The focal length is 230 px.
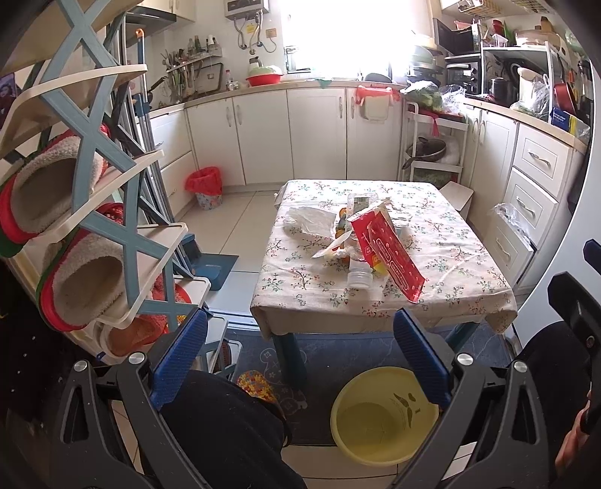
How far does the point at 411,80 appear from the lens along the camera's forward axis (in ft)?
4.229

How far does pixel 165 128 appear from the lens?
115.5 centimetres

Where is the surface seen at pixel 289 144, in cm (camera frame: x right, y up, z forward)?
(-6.4, 67.4, 145.4)

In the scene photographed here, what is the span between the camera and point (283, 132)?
140.5cm

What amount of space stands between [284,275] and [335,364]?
44.3 cm

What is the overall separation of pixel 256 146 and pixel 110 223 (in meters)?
1.409

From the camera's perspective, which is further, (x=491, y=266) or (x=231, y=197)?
(x=231, y=197)

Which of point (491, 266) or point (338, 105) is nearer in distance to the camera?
point (491, 266)

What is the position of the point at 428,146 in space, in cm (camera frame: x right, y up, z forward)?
(77.4, 58.9, 113.8)

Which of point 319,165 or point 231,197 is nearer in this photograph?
point 319,165

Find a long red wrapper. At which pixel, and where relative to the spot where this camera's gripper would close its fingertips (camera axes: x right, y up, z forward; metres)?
[387, 252], offset (0.136, 0.023, 0.208)

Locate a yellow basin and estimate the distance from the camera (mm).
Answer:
(379,418), 467 mm

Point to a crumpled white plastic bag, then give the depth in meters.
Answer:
(308,222), 0.482 meters

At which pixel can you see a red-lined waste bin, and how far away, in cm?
(204, 186), 144.0 cm

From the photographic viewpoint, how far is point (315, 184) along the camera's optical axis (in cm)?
71.0

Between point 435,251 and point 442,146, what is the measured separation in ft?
3.515

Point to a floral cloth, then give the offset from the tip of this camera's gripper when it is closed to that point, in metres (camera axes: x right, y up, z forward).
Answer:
[443, 271], offset (0.277, -0.016, 0.248)

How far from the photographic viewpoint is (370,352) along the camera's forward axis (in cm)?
68.6

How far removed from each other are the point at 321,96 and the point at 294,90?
173 mm

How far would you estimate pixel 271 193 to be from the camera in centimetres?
167.1

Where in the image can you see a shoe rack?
(93, 211)

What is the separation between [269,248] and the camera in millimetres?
469

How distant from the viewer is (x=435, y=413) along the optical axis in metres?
0.303
